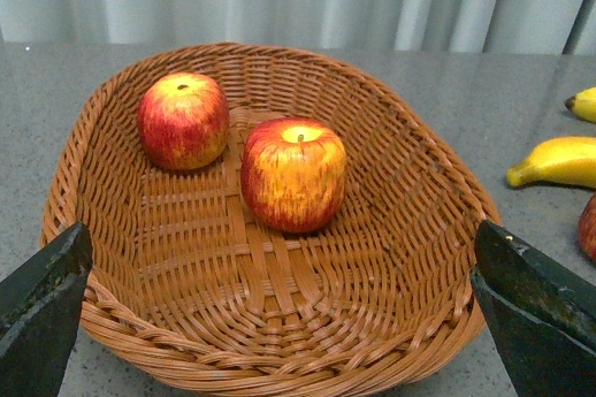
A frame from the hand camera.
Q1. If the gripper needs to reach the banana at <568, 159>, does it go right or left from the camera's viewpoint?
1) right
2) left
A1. 1

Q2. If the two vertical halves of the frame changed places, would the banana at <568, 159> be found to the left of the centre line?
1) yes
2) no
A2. 1

